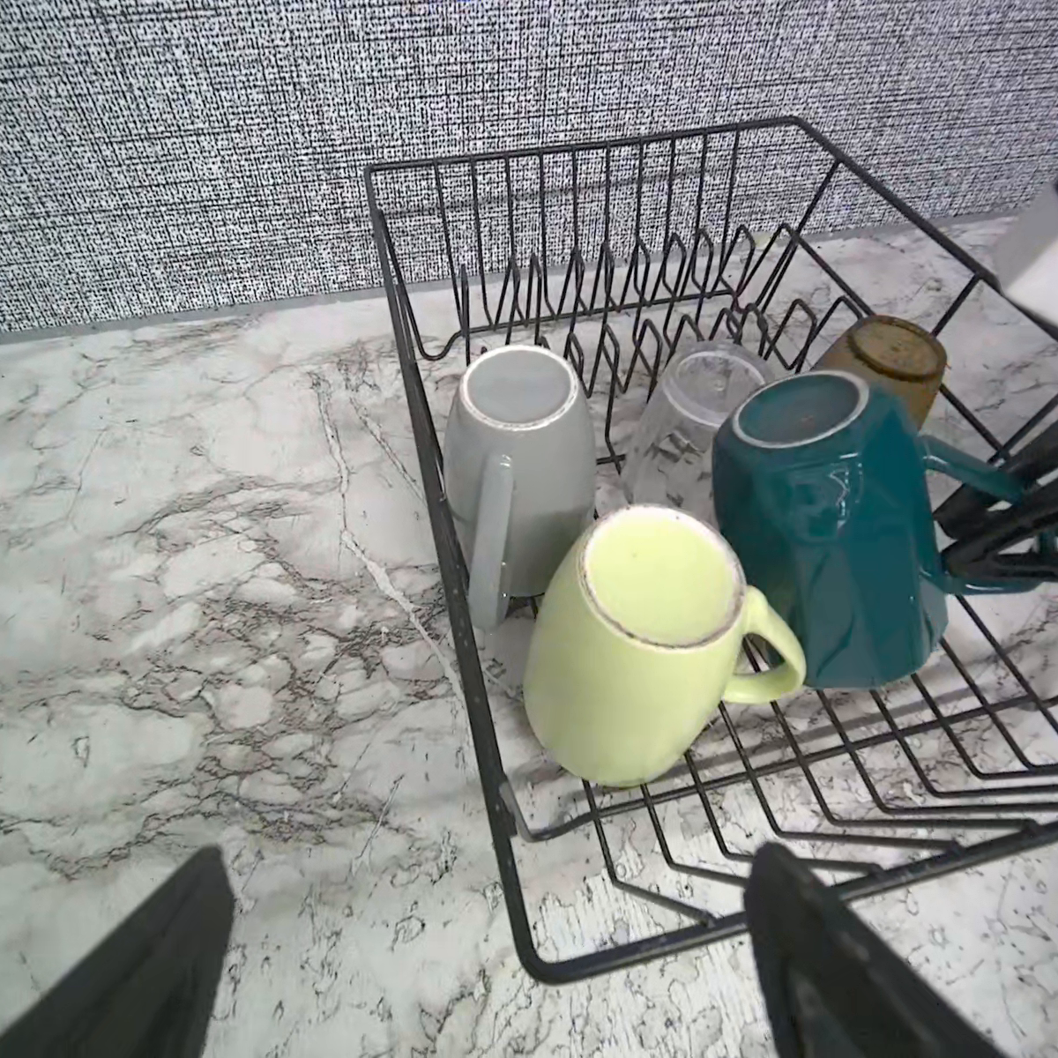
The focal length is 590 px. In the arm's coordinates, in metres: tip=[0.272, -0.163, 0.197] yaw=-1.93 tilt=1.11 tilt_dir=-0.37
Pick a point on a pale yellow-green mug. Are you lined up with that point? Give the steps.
Pale yellow-green mug: pixel (653, 607)
Where the gripper would land if lowered straight down: (464, 960)
Error right in the image ≈ 0.063 m
Error up in the image ≈ 0.087 m
Image right, in the arm's axes = (cos(yaw), sin(yaw)) = (cos(-1.93), sin(-1.93)) = (-0.352, -0.936)
Image up, in the arm's axes = (-sin(yaw), cos(yaw)) = (0.936, -0.352)
Move = error right · image right + error up · image up = 0.063 · (-0.352, -0.936) + 0.087 · (0.936, -0.352) = (0.059, -0.090) m
Goal = tip + move = (0.272, -0.163) + (0.059, -0.090) = (0.331, -0.253) m
Distance to move = √(0.059² + (-0.090)²) = 0.108 m
Lined up (within 0.02 m)? 0.108 ≥ 0.02, so no
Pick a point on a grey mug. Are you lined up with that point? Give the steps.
Grey mug: pixel (518, 428)
Where the gripper would land if lowered straight down: (464, 960)
Error right in the image ≈ 0.020 m
Error up in the image ≈ 0.168 m
Image right, in the arm's axes = (cos(yaw), sin(yaw)) = (cos(-1.93), sin(-1.93)) = (-0.352, -0.936)
Image up, in the arm's axes = (-sin(yaw), cos(yaw)) = (0.936, -0.352)
Move = error right · image right + error up · image up = 0.020 · (-0.352, -0.936) + 0.168 · (0.936, -0.352) = (0.150, -0.078) m
Goal = tip + move = (0.272, -0.163) + (0.150, -0.078) = (0.422, -0.241) m
Distance to move = √(0.150² + (-0.078)²) = 0.169 m
Lined up (within 0.02 m)? 0.169 ≥ 0.02, so no
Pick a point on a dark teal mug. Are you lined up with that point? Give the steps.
Dark teal mug: pixel (823, 460)
Where the gripper would land if lowered straight down: (464, 960)
Error right in the image ≈ 0.121 m
Error up in the image ≈ 0.125 m
Image right, in the arm's axes = (cos(yaw), sin(yaw)) = (cos(-1.93), sin(-1.93)) = (-0.352, -0.936)
Image up, in the arm's axes = (-sin(yaw), cos(yaw)) = (0.936, -0.352)
Move = error right · image right + error up · image up = 0.121 · (-0.352, -0.936) + 0.125 · (0.936, -0.352) = (0.074, -0.157) m
Goal = tip + move = (0.272, -0.163) + (0.074, -0.157) = (0.346, -0.320) m
Distance to move = √(0.074² + (-0.157)²) = 0.174 m
Lined up (within 0.02 m)? 0.174 ≥ 0.02, so no
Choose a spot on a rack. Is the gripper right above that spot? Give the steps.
Rack: pixel (924, 799)
Where the gripper would land if lowered straight down: (464, 960)
Error right in the image ≈ 0.219 m
Error up in the image ≈ 0.060 m
Image right, in the arm's axes = (cos(yaw), sin(yaw)) = (cos(-1.93), sin(-1.93)) = (-0.352, -0.936)
Image up, in the arm's axes = (-sin(yaw), cos(yaw)) = (0.936, -0.352)
Move = error right · image right + error up · image up = 0.219 · (-0.352, -0.936) + 0.060 · (0.936, -0.352) = (-0.021, -0.226) m
Goal = tip + move = (0.272, -0.163) + (-0.021, -0.226) = (0.251, -0.389) m
Distance to move = √((-0.021)² + (-0.226)²) = 0.227 m
Lined up (within 0.02 m)? 0.227 ≥ 0.02, so no
